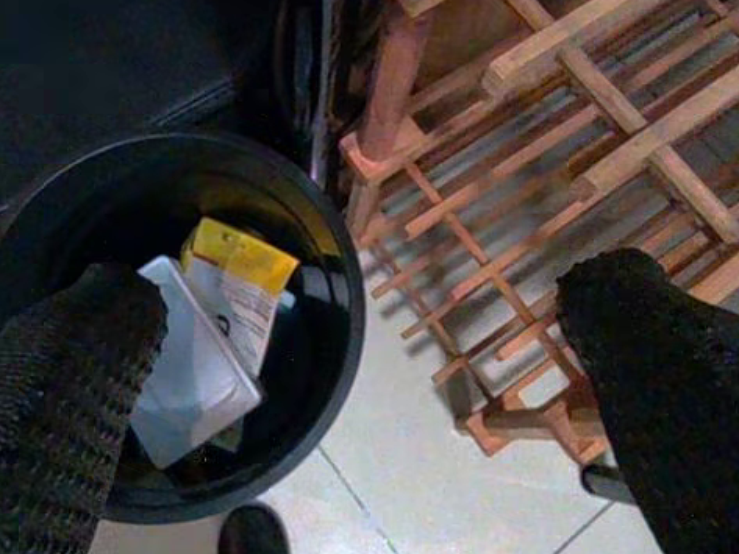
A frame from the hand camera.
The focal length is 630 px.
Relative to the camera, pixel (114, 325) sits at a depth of 84mm.
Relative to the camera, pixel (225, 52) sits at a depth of 414mm.
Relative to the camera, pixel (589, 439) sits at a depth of 381mm.
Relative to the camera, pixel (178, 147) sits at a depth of 405mm.
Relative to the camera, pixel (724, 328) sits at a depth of 76mm.
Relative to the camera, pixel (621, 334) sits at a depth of 89mm.
